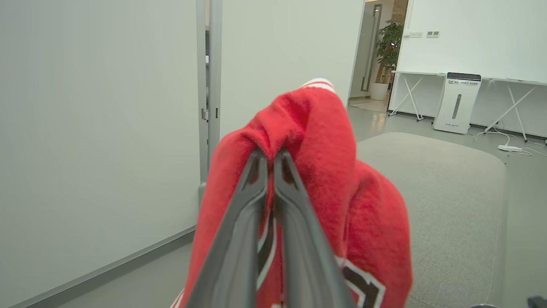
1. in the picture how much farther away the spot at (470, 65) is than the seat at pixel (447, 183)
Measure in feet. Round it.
7 feet.
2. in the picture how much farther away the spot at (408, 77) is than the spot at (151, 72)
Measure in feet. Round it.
9 feet.
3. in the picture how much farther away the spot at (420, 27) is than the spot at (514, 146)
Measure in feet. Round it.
3 feet.
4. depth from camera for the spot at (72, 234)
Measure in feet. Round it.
2 feet.
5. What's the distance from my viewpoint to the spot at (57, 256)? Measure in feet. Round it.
2 feet.
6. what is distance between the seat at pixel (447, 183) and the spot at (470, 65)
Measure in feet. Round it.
10 feet.
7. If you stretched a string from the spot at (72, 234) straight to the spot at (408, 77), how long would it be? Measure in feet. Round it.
13 feet.
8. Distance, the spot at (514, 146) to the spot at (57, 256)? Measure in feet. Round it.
11 feet.
